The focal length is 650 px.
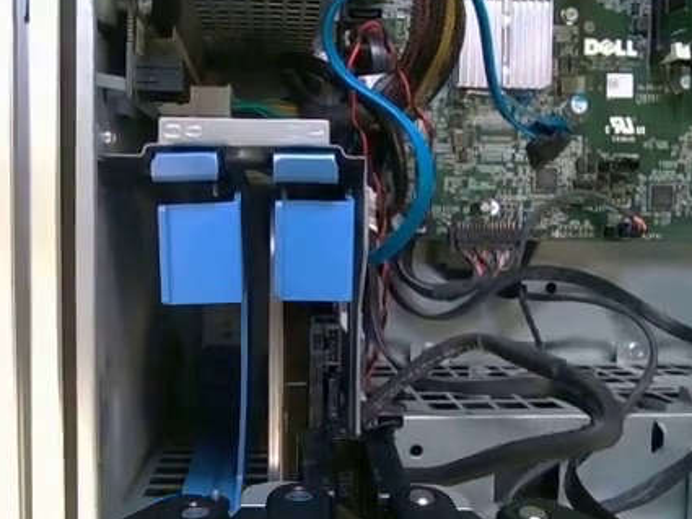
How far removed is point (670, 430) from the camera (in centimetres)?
24.4

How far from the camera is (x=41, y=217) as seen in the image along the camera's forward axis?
0.997 feet

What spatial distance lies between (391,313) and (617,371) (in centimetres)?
11.2

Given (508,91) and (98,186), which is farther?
(508,91)

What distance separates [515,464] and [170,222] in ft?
0.50

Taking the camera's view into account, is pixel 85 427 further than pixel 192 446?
No

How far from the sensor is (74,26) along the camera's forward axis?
147mm

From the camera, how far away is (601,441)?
0.781ft

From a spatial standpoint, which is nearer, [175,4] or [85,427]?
[85,427]

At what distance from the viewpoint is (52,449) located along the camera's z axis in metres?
0.31

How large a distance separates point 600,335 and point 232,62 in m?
0.23

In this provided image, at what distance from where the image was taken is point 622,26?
0.32 meters

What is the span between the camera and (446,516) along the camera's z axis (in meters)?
0.10

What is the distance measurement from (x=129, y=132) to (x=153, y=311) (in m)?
0.08

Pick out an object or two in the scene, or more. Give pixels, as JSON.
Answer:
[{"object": "blue wire", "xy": [420, 152]}]

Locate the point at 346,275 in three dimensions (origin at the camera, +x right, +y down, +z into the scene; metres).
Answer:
(0.000, 0.004, 0.171)

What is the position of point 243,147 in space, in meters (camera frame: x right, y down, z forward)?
(-0.027, -0.029, 0.166)

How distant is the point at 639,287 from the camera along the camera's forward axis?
0.34 meters
